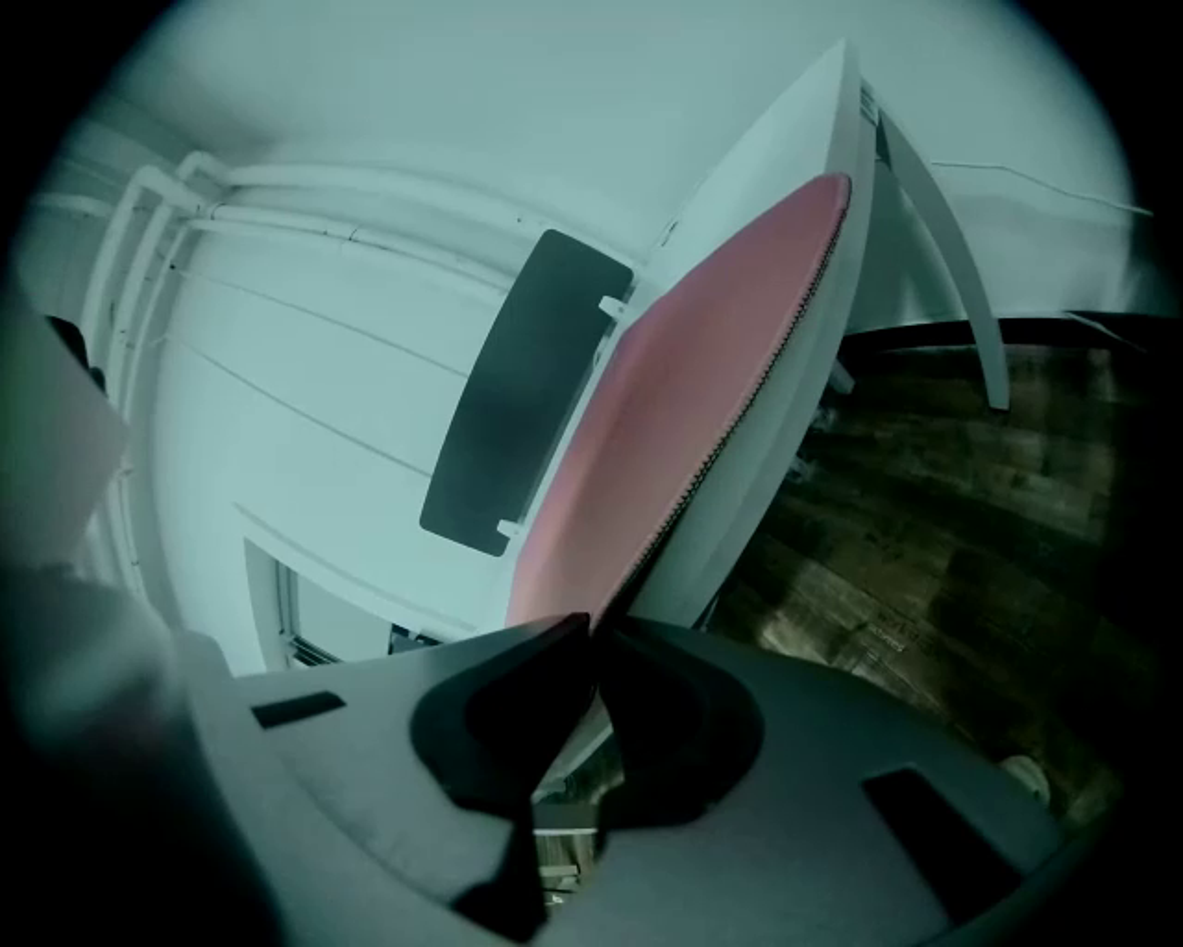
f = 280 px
<question>the dark rectangular panel at (516, 393) how wide
(A) 49.8 cm
(B) 23.9 cm</question>
<answer>(B)</answer>
<question>Could you estimate how far the dark rectangular panel at (516, 393) is from the camera?
(A) 89.6 cm
(B) 60.1 cm
(C) 133.4 cm</question>
<answer>(B)</answer>
